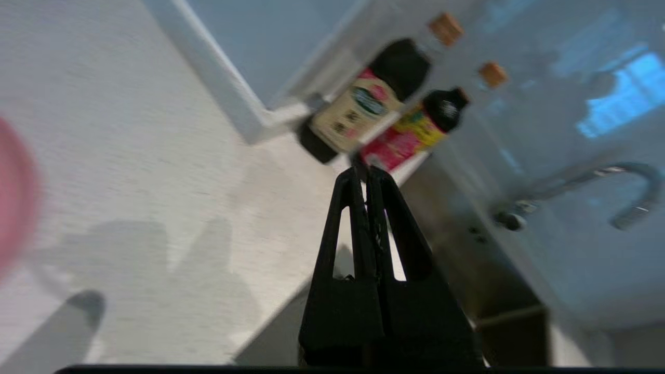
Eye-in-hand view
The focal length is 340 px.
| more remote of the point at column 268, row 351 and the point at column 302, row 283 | point at column 302, row 283 |
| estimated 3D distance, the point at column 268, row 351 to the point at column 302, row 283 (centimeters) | 7.8 |
